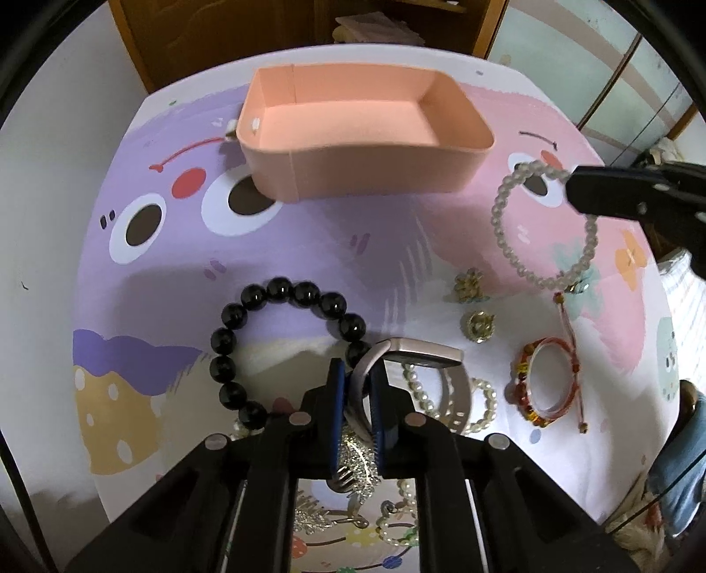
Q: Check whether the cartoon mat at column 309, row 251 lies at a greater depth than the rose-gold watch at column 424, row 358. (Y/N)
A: Y.
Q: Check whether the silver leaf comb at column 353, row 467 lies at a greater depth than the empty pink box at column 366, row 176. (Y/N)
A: N.
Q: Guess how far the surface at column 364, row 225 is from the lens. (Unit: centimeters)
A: 17.1 centimeters, roughly.
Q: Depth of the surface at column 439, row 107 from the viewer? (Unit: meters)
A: Its depth is about 0.210 meters.
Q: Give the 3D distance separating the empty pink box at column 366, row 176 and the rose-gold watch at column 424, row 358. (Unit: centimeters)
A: Somewhere around 11.5 centimeters.
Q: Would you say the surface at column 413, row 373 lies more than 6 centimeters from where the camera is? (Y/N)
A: Y.
